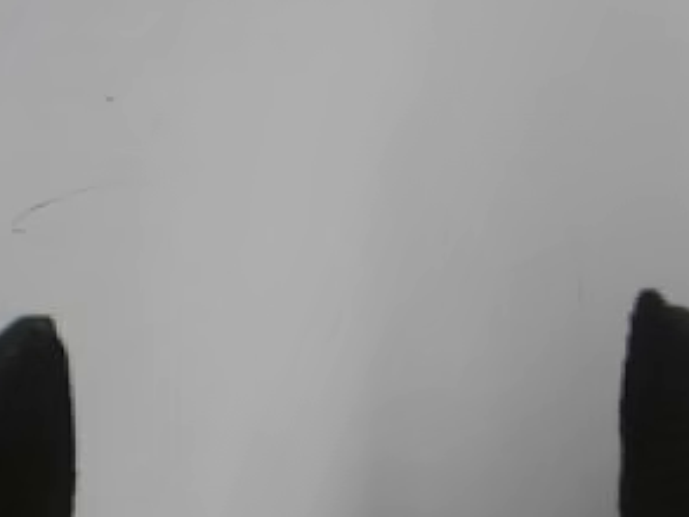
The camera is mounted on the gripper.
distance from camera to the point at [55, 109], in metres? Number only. 0.409
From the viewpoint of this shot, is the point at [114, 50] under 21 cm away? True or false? False
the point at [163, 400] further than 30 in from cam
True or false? False
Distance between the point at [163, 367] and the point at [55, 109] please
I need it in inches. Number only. 4.3
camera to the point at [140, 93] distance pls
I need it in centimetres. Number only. 41.1
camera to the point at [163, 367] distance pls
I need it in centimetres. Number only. 36.2
